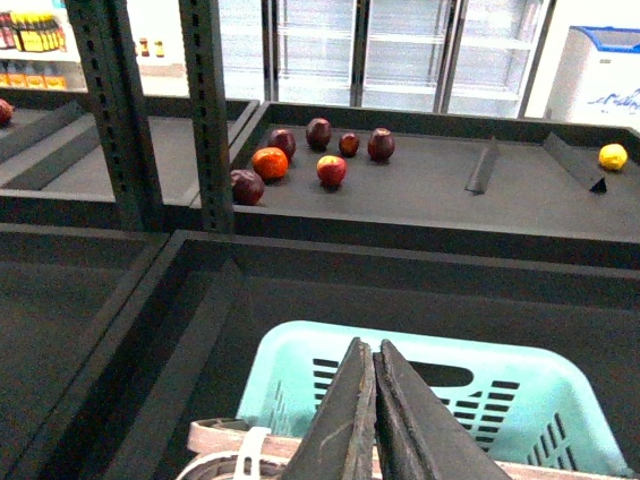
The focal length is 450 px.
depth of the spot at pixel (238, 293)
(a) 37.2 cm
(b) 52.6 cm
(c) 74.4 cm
c
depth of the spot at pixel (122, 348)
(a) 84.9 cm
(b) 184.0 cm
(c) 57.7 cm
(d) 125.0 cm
c
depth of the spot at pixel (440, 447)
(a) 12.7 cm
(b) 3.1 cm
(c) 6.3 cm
c
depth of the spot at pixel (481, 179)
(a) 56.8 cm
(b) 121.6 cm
b
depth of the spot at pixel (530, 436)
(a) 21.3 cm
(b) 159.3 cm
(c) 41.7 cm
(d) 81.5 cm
c
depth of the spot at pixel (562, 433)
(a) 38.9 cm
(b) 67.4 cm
a
